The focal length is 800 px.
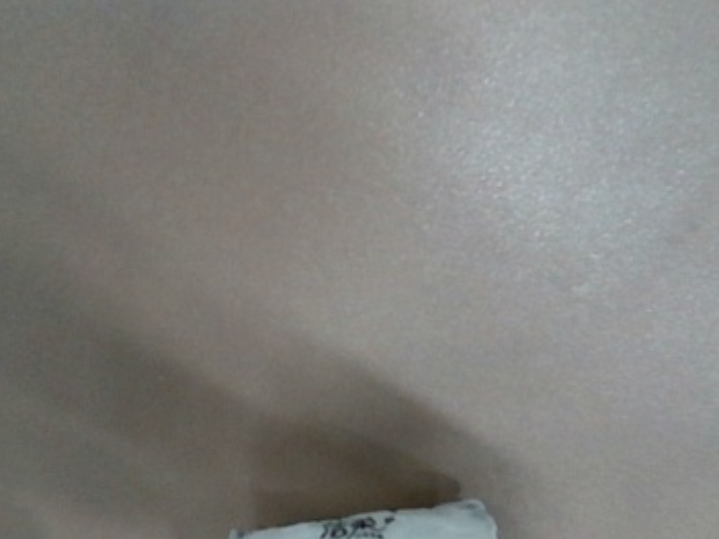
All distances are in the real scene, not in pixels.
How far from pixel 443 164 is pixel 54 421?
0.301 feet

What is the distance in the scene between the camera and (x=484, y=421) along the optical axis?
161 millimetres

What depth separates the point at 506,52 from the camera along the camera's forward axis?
0.480ft

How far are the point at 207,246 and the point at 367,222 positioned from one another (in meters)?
0.030

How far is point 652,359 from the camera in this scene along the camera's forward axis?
0.160 metres

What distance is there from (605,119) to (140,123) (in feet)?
0.278

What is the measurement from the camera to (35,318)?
151 millimetres

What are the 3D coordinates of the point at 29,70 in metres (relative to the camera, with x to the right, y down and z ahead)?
(-0.058, -0.035, 0.142)

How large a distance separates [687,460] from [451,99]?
90mm

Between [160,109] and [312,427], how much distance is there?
0.221 feet

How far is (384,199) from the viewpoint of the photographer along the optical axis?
15.0 cm

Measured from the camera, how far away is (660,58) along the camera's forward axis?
0.148 m

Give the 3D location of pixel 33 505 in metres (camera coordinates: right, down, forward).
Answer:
(-0.068, 0.049, 0.159)

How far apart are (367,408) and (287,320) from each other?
0.080 ft

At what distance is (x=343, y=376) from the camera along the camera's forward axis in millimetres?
157

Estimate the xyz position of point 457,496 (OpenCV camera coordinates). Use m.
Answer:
(0.021, 0.048, 0.164)

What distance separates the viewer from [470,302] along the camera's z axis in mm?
156

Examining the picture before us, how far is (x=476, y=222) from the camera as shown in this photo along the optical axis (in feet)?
0.500
